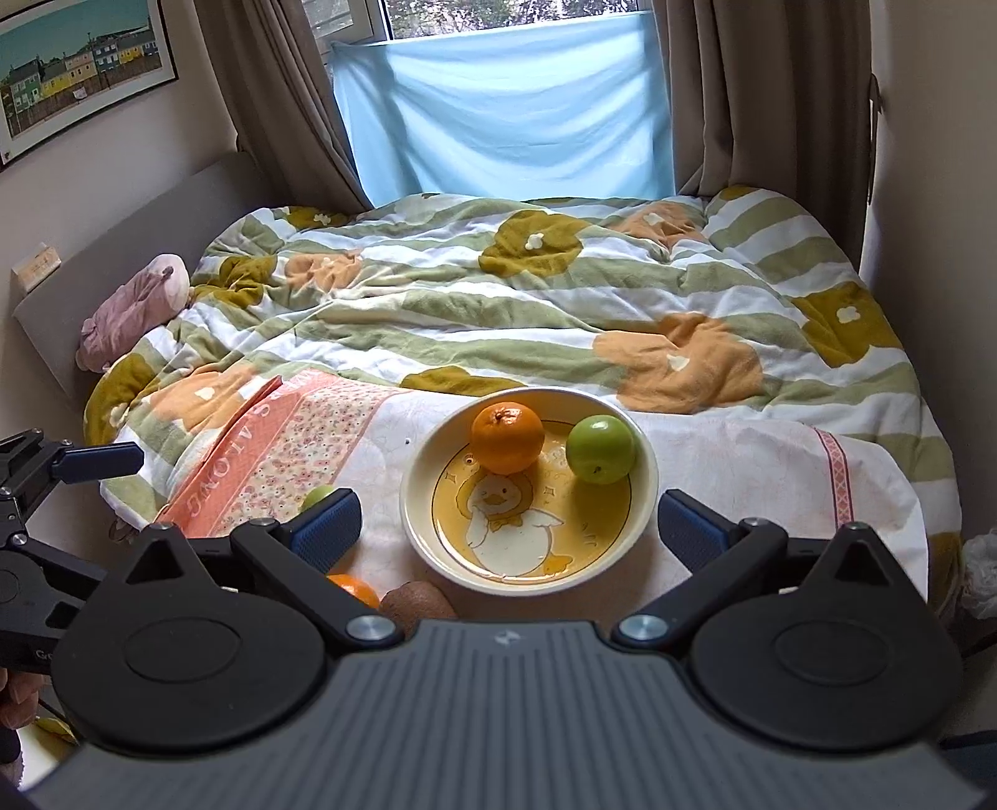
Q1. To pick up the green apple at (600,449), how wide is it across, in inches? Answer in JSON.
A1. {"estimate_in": 2.2}

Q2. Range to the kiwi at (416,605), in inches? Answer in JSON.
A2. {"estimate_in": 11.1}

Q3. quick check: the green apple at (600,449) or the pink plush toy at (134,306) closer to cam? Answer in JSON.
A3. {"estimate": "green apple"}

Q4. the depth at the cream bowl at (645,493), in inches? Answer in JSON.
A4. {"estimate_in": 12.8}

